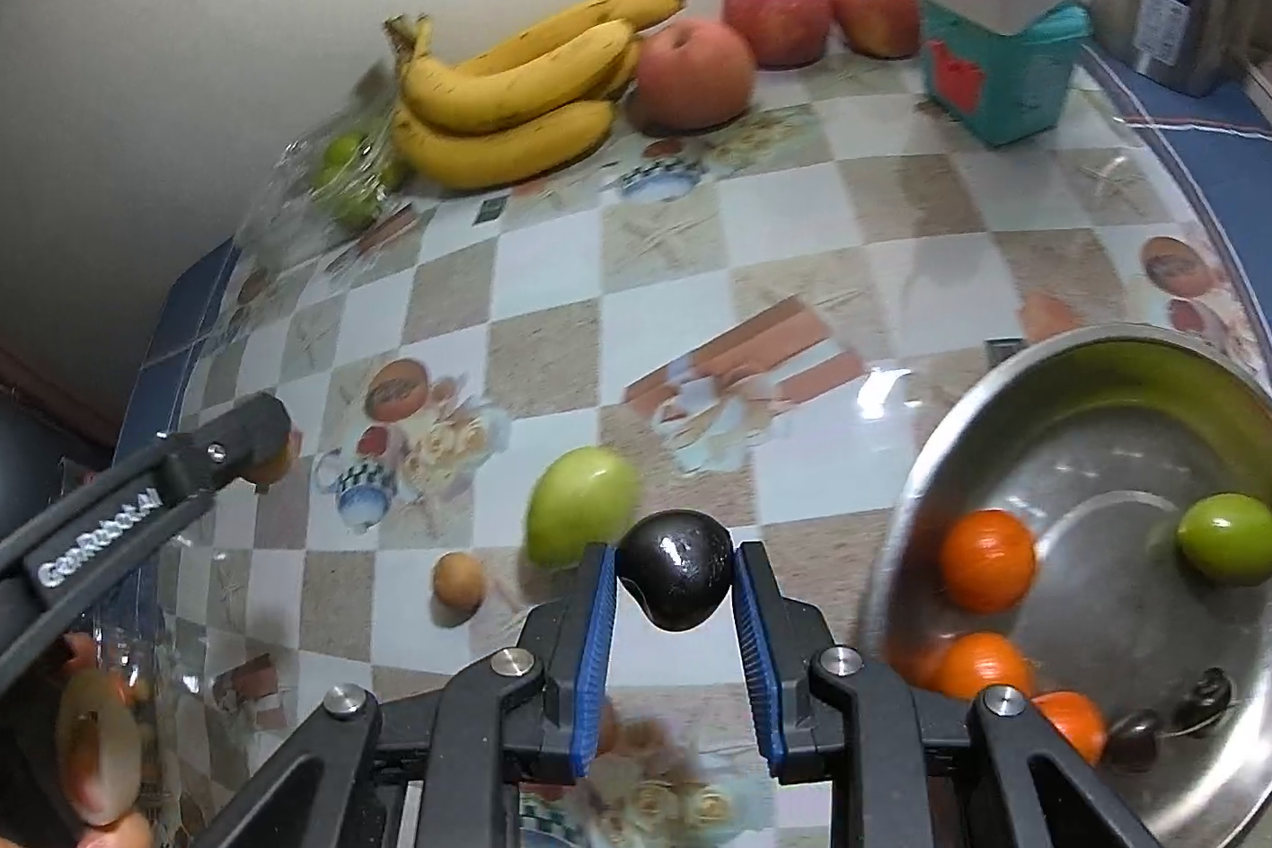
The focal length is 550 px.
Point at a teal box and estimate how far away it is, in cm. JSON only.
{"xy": [1007, 85], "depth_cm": 20.7}
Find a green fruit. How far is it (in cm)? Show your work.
Pixel: (582, 499)
Endpoints: (525, 532), (635, 473)
Apparent size = sqrt((635 - 525)^2 + (532 - 473)^2) = 125 px
Physical size ≈ 4.9 cm
Depth = focal length * physical size / apparent size = 550 * 4.9 / 125 = 21.6 cm
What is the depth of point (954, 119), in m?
0.26
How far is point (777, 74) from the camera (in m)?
0.32
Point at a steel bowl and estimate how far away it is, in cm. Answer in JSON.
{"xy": [1097, 434], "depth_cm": 18.0}
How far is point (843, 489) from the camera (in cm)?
20.9
